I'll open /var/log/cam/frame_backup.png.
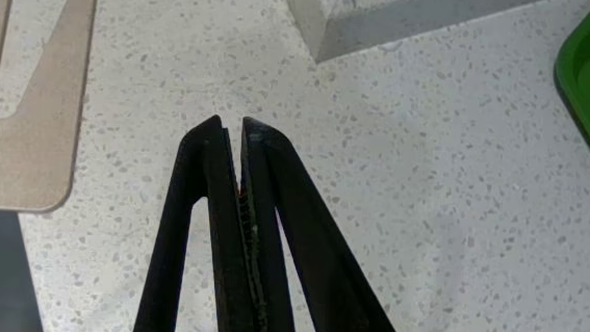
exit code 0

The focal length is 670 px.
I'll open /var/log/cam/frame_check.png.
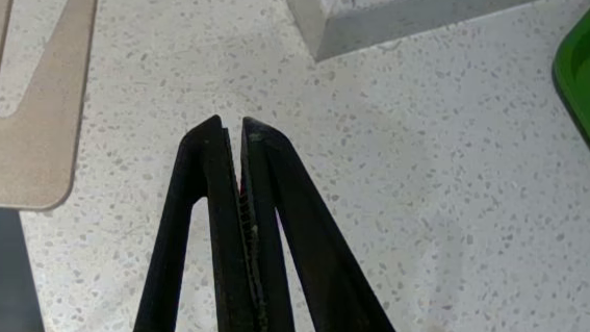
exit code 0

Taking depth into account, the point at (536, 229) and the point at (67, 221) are 0.235 meters apart.
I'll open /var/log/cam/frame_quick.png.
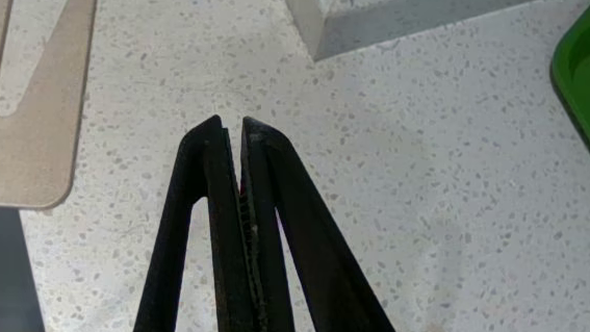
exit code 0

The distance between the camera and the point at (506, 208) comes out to 0.361 meters.
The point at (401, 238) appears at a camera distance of 0.346 meters.
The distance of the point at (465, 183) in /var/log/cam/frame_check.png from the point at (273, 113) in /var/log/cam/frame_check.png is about 0.105 meters.
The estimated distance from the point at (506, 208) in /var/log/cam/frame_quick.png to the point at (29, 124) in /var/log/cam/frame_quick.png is 0.251 meters.
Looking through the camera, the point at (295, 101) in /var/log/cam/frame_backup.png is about 0.363 meters away.
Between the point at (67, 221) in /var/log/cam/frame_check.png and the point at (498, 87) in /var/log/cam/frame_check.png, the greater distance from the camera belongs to the point at (498, 87) in /var/log/cam/frame_check.png.
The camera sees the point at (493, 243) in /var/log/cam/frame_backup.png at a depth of 0.350 meters.
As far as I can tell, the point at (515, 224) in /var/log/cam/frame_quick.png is 0.358 meters from the camera.
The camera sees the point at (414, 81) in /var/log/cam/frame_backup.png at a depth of 0.379 meters.
